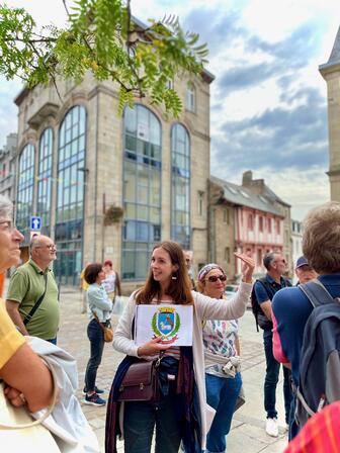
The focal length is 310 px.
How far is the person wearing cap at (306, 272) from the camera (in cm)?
363.0
